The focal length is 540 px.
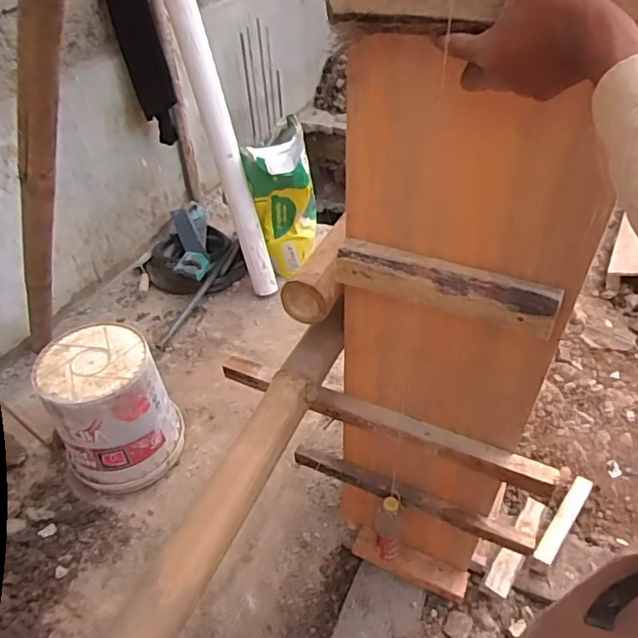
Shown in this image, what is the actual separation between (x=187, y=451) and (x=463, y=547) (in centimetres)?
80.1

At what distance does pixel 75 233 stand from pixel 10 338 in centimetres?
42.8

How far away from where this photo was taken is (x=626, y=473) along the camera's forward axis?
139.1 cm

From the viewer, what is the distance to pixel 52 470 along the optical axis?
1569 mm

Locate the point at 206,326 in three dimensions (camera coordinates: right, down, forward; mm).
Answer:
(-404, 27, 1934)

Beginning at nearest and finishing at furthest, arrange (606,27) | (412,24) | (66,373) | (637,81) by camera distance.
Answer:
1. (637,81)
2. (606,27)
3. (412,24)
4. (66,373)

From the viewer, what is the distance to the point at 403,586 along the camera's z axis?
1.20 m

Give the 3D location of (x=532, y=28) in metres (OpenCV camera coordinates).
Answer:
(0.165, -0.224, 0.419)

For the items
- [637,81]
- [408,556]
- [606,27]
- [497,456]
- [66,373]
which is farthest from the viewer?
[66,373]

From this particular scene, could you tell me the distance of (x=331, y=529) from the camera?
54.12 inches

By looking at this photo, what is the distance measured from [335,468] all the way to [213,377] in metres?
0.77

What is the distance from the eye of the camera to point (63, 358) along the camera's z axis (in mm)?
1357

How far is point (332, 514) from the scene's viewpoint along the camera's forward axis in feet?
4.60

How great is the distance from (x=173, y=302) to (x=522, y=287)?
161.0cm

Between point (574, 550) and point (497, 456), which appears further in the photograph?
point (574, 550)

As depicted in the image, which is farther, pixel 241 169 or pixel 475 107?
pixel 241 169

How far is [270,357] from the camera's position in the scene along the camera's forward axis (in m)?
1.76

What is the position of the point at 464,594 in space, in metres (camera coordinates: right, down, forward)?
(0.317, 0.601, 1.167)

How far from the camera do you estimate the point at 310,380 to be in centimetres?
79.7

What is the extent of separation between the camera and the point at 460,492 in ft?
3.39

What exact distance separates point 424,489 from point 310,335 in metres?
0.43

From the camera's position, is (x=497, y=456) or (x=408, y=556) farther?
(x=408, y=556)

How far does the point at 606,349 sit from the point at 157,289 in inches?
62.16
